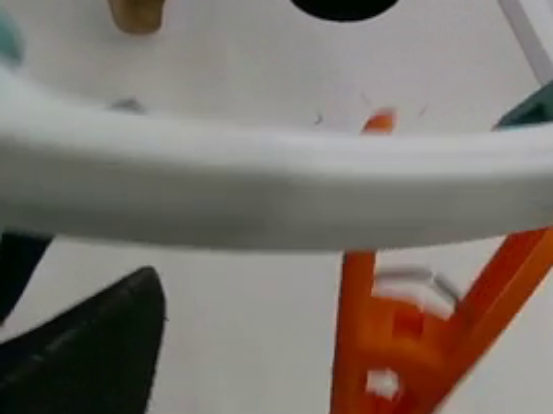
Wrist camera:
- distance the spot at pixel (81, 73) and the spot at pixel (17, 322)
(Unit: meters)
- Best guess: 0.153 meters.
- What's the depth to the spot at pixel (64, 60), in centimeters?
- It's roughly 48.7 centimeters from the lens.
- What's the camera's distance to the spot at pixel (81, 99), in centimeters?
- Somewhere near 47.9 centimeters.
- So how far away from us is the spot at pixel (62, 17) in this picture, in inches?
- About 19.7 inches.
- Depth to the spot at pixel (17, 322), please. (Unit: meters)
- Somewhere near 0.414 meters.
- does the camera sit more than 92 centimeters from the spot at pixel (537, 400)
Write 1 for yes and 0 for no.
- 0
